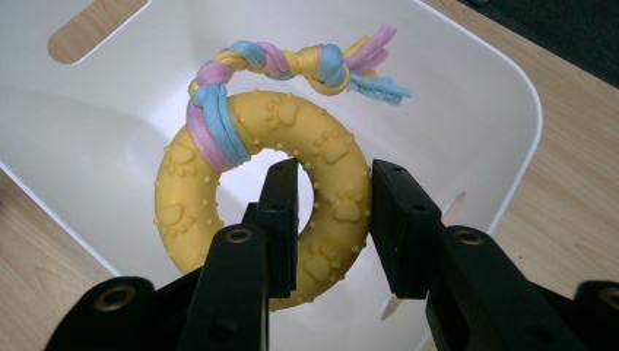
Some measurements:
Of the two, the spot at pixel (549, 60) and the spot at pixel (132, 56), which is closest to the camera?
spot at pixel (132, 56)
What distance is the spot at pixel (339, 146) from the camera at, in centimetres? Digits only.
9.4
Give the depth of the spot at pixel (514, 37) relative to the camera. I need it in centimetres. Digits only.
33.8
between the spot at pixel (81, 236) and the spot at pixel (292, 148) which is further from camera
spot at pixel (81, 236)
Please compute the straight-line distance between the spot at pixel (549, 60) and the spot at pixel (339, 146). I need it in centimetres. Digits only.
35.6
